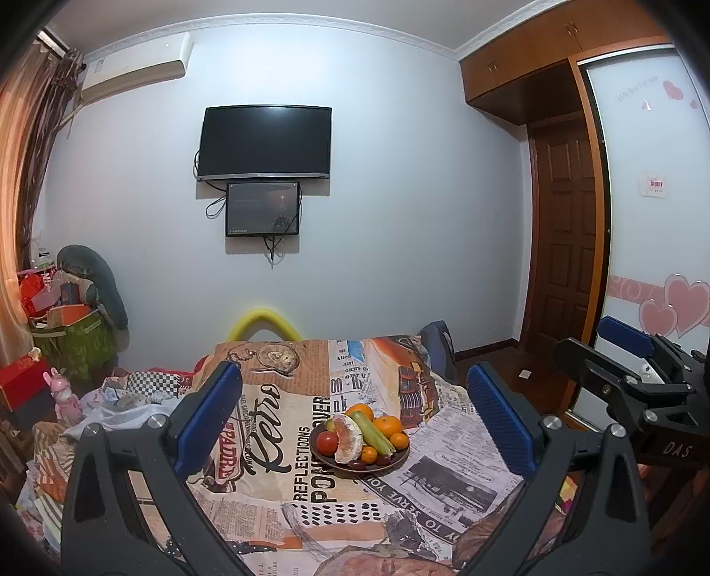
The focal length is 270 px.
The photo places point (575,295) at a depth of 1.54 meters.
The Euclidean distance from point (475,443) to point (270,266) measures 1.30 meters.
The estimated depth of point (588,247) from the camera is 1.41 meters.
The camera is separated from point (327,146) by 1.36 meters.
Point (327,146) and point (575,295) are 1.99 meters apart.
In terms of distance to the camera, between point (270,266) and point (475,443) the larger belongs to point (270,266).
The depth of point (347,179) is 1.49 meters.
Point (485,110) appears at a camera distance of 1.70 meters.
